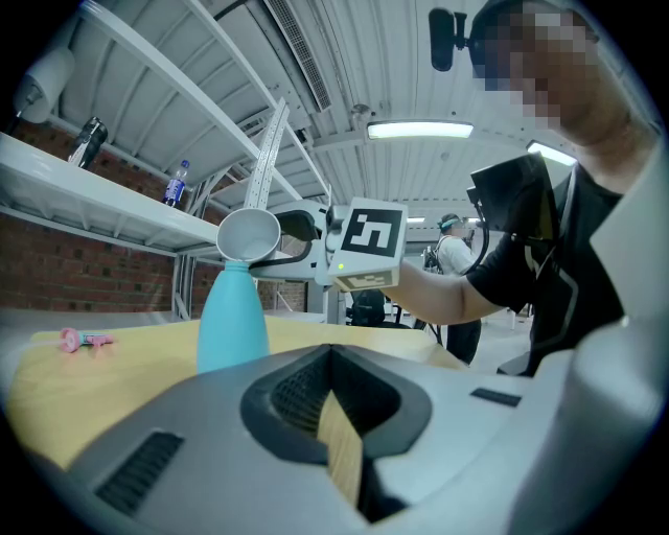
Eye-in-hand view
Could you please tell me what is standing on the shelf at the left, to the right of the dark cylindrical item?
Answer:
It is a plastic bottle with a blue label.
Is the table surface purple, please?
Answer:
No, it isn't.
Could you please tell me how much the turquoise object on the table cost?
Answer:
I'm sorry, but the photo can't tell me what it cost.
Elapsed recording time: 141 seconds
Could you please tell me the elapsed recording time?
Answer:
141 seconds.
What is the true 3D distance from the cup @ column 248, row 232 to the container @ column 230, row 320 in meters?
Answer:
0.12 meters.
